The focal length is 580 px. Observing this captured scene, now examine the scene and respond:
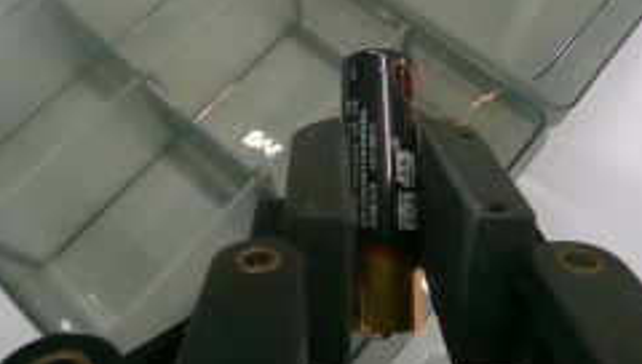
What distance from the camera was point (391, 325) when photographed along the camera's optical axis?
9.9cm

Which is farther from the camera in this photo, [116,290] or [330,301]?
[116,290]

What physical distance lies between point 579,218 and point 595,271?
0.131 meters

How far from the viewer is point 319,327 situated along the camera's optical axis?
0.257ft

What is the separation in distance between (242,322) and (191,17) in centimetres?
18.6

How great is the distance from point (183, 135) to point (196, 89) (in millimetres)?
17

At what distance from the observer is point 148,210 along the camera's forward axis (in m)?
0.198

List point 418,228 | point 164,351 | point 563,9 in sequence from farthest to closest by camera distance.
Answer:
point 563,9
point 418,228
point 164,351

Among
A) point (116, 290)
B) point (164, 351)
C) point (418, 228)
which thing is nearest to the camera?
point (164, 351)

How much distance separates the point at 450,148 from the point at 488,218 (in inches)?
0.80

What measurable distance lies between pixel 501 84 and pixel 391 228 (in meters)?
0.084

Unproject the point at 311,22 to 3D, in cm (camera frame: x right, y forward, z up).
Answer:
(-0.3, 21.7, 6.1)

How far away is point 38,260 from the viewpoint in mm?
190

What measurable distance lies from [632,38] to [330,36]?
0.112m

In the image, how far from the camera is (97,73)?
21.7 cm

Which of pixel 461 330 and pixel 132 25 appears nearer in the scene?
pixel 461 330

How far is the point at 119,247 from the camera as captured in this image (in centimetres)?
19.5

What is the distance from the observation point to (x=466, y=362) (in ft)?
0.260

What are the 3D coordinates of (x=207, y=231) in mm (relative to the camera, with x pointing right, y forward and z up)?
(-29, 151, -12)

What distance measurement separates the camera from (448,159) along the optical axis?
89 mm

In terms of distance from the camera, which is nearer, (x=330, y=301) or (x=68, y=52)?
(x=330, y=301)

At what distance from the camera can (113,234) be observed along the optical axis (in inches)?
7.73

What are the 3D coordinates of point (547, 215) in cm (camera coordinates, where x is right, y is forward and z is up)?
(7.4, 19.0, -1.1)
